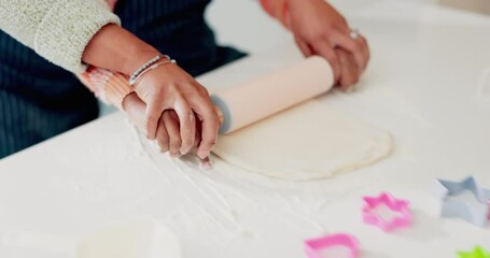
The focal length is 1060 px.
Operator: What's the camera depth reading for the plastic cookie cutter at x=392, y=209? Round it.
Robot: ~1.3 meters
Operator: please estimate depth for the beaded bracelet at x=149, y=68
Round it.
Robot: ~1.4 meters
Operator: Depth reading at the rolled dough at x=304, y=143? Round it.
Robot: ~1.4 meters
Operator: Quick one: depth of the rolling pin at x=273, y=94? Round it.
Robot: ~1.5 meters
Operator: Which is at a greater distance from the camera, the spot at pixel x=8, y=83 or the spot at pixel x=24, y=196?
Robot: the spot at pixel x=8, y=83
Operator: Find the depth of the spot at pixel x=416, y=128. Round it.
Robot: ~1.5 meters
